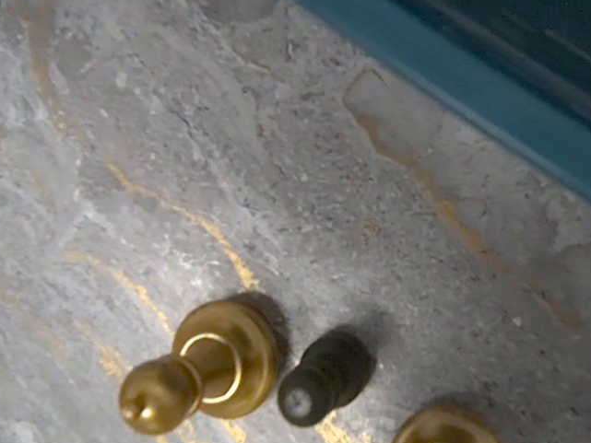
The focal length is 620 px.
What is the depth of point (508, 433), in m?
0.136
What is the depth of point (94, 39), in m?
0.147
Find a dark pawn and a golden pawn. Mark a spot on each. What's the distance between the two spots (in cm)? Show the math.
Dark pawn: pixel (330, 378), depth ≈ 12.2 cm
Golden pawn: pixel (219, 369), depth ≈ 13.1 cm
Difference across the image ≈ 2.4 cm
Depth difference = 13.1 - 12.2 = 0.9 cm
Total distance = √(difference across the image² + depth difference²) = √(2.4² + 0.9²) = 2.6 cm
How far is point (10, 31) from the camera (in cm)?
15.1
